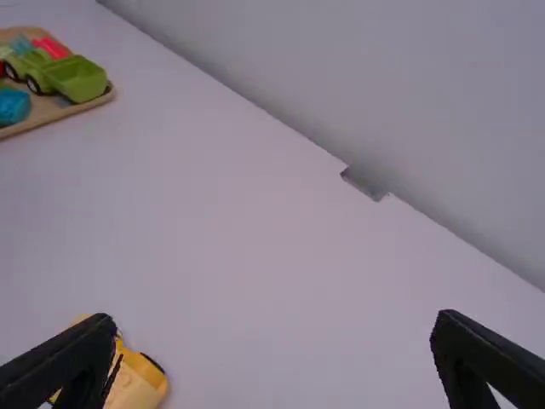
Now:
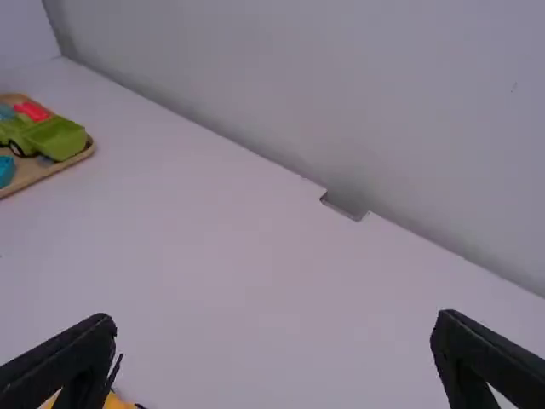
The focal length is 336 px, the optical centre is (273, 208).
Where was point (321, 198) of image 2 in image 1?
[342, 174]
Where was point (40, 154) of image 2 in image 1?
[58, 94]
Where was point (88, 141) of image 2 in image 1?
[109, 85]
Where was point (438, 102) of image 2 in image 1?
[483, 84]
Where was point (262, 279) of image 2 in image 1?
[275, 246]
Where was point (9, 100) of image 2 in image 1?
[28, 33]
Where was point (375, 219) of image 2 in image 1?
[394, 201]
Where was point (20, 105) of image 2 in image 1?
[40, 40]
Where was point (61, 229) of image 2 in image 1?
[75, 173]
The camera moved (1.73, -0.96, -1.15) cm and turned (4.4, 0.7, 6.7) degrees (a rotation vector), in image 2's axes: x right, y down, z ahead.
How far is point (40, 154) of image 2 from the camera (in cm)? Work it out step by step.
In image 1: (58, 94)
Lens distortion: small
Without the rotation = (58, 94) rotated by (-4.4, -0.7, -6.7) degrees = (46, 147)
Shift in y = 147 - 154 = -7 px, too small to triangulate
Depth by eye: about 49.5 cm
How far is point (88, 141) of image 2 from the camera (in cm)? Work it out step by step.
In image 1: (109, 85)
Lens distortion: small
Without the rotation = (109, 85) rotated by (-4.4, -0.7, -6.7) degrees = (96, 132)
Shift in y = 132 - 141 = -9 px, too small to triangulate
Depth by eye: about 51.8 cm
